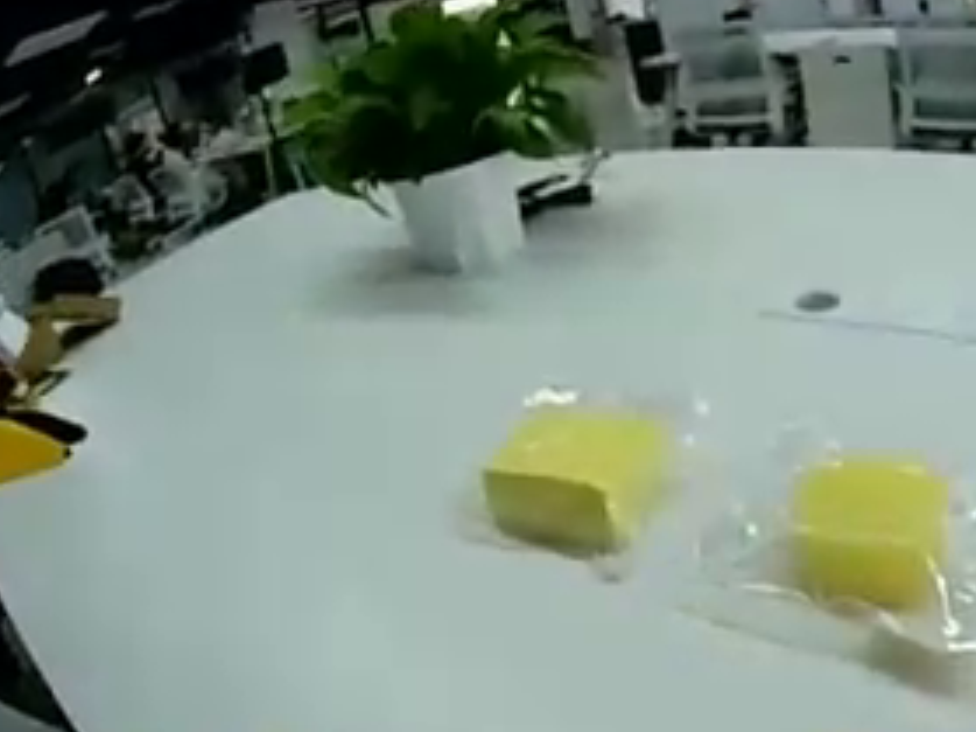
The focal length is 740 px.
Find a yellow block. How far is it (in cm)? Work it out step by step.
Pixel: (575, 481)
Edges: (484, 472), (662, 486)
Size in the image = sqrt((662 - 484)**2 + (486 - 472)**2) = 179 px
Actual size ~ 10.2 cm
Distance = focal length * actual size / size in the image = 740 * 10.2 / 179 = 42.2 cm
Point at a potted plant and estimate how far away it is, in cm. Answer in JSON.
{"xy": [428, 113], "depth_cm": 73.3}
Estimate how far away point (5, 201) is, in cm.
437.7
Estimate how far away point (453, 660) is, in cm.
36.0
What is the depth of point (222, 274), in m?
1.295
